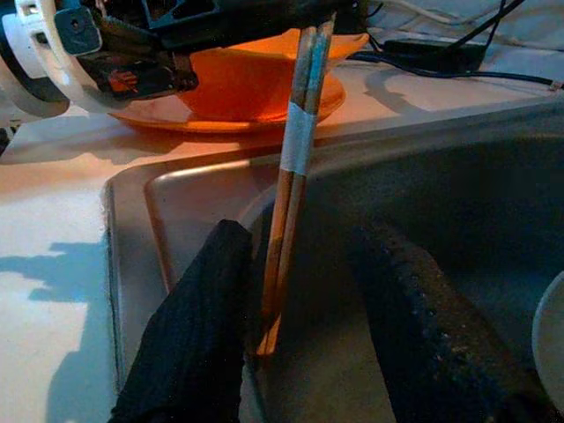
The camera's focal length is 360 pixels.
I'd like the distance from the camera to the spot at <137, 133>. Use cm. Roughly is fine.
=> 26
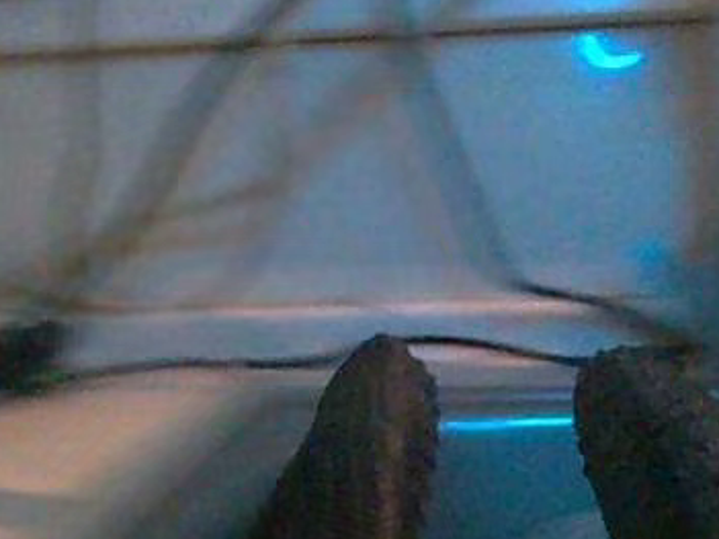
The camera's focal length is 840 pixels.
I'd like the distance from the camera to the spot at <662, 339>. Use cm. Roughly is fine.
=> 47
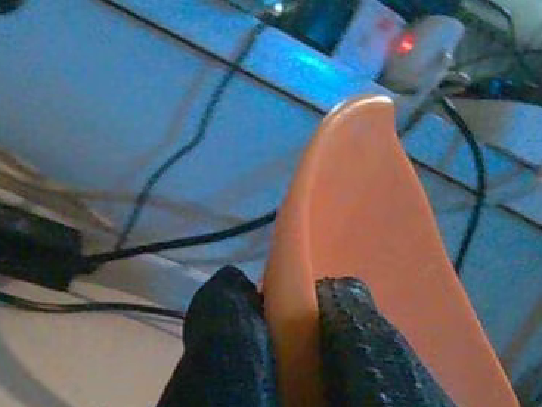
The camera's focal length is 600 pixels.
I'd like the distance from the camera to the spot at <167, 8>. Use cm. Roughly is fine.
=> 42
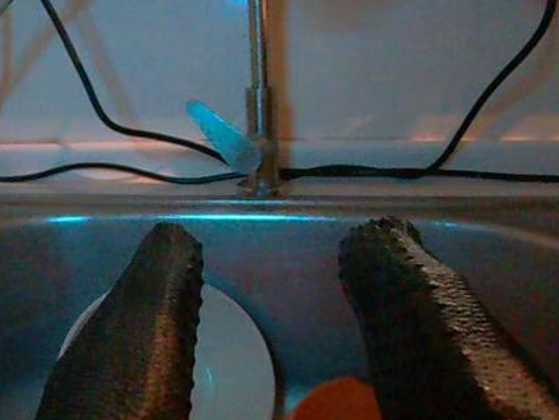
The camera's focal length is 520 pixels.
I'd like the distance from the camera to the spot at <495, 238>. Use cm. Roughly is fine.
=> 35
